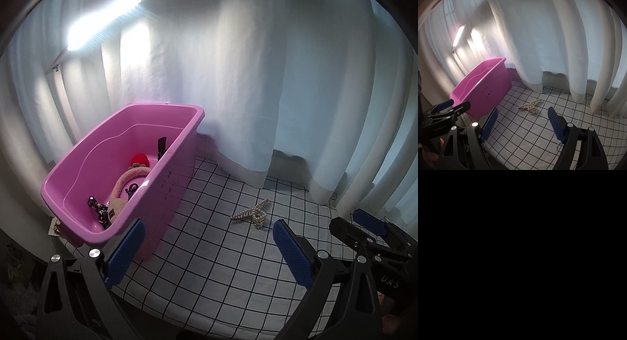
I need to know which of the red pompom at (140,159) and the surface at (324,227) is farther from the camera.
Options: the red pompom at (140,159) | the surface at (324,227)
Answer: the red pompom at (140,159)
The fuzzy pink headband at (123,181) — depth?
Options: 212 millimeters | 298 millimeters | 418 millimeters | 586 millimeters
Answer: 418 millimeters
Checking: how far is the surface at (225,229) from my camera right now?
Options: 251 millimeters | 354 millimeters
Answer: 354 millimeters
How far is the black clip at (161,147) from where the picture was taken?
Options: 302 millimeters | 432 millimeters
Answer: 432 millimeters
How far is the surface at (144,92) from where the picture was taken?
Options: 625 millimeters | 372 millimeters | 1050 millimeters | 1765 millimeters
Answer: 372 millimeters
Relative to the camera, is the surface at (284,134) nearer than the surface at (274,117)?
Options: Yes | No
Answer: No
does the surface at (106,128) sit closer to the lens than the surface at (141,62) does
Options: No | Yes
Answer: No
